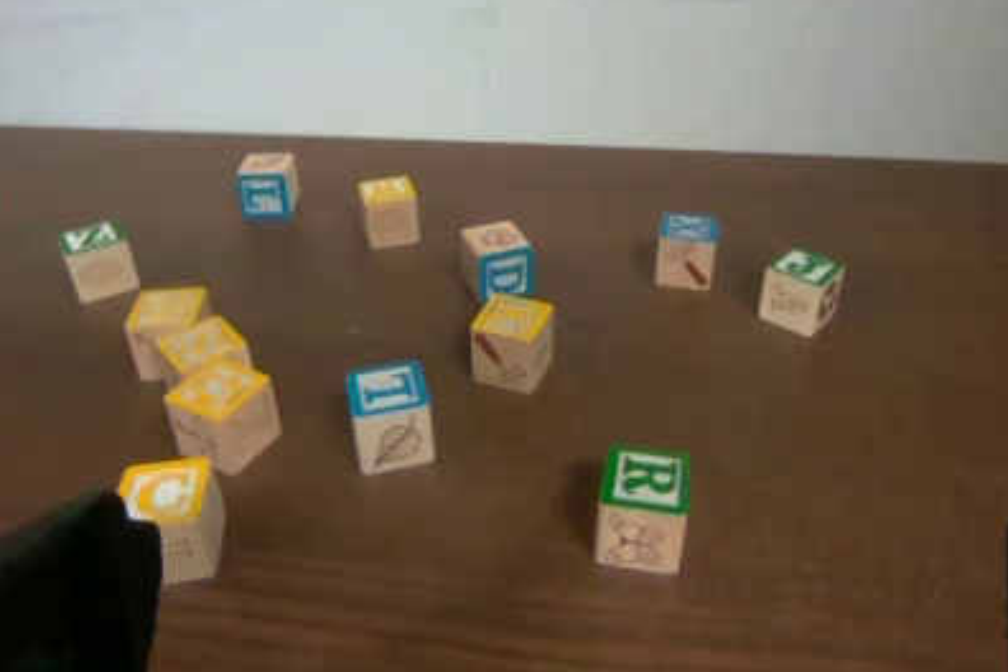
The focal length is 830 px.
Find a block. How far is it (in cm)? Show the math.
Pixel: (171, 487)
Endpoints: (160, 465), (198, 578)
Span in pixels = sqrt((198 - 160)^2 + (578 - 465)^2) = 119 px
Actual span: about 4.2 cm
Distance = focal length * actual span / span in pixels = 830 * 4.2 / 119 = 29.3 cm
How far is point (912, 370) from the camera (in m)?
0.401
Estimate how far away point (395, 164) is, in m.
0.607
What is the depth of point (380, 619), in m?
0.276
